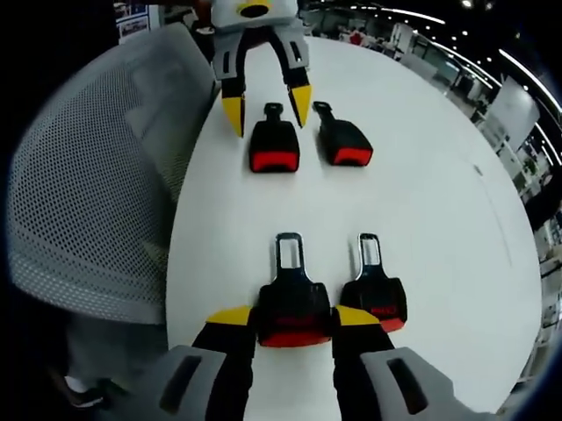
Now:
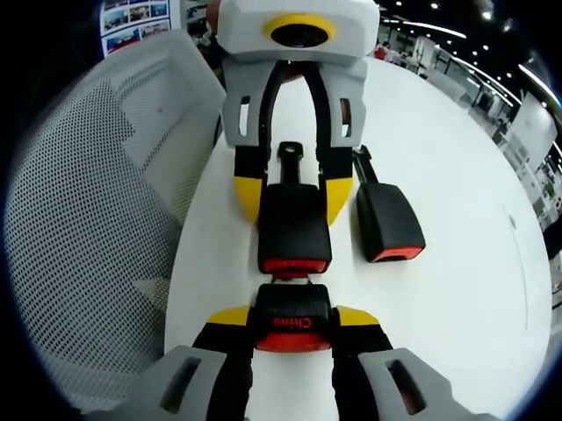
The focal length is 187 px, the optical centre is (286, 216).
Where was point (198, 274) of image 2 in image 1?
[204, 183]
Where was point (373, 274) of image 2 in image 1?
[338, 175]
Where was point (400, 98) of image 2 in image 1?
[366, 74]
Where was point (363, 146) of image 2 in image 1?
[325, 103]
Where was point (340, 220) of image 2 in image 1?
[308, 144]
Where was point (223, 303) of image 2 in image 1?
[224, 198]
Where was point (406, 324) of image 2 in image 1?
[374, 214]
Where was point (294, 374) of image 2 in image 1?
[284, 249]
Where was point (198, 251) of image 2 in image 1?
[203, 169]
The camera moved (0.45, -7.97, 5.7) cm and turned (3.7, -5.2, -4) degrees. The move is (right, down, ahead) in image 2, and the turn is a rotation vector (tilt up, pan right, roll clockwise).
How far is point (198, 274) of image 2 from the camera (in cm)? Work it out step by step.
In image 1: (204, 183)
Lens distortion: too large to triangulate
Estimated depth ~ 14.2 cm
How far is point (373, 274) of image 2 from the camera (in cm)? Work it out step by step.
In image 1: (338, 175)
Lens distortion: too large to triangulate
Estimated depth ~ 14.6 cm
